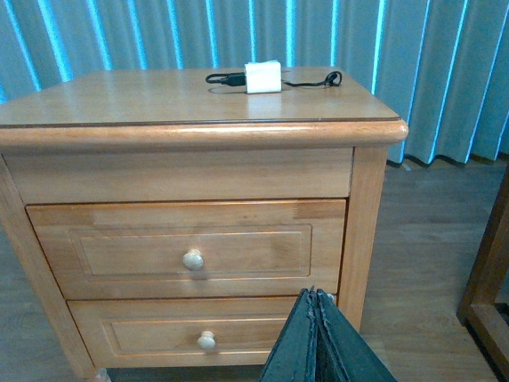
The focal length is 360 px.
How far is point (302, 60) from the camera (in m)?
1.296
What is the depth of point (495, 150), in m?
1.434
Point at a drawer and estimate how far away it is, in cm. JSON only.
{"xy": [257, 248], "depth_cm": 43.7}
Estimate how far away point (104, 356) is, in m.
0.544
